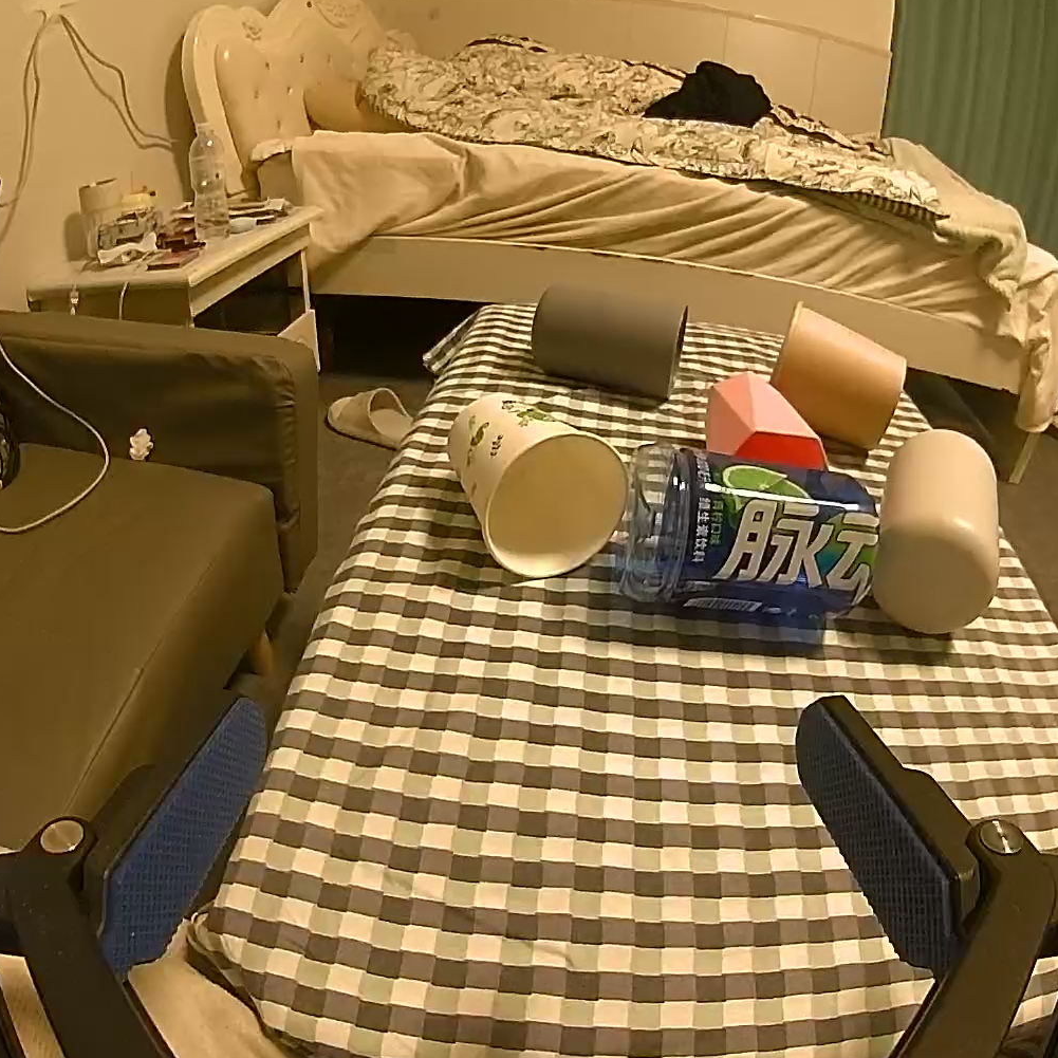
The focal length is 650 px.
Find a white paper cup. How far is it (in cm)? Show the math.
Location: (538, 484)
Edge pixels: (495, 561), (559, 422)
Apparent size = √((559 - 495)² + (561 - 422)²) = 153 px
Actual size ≈ 6.8 cm
Distance = focal length · actual size / apparent size = 650 · 6.8 / 153 = 28.9 cm
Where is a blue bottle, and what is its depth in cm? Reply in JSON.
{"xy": [749, 537], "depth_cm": 25.3}
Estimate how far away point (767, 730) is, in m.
0.24
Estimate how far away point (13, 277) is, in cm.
80.7
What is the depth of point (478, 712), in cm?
23.9
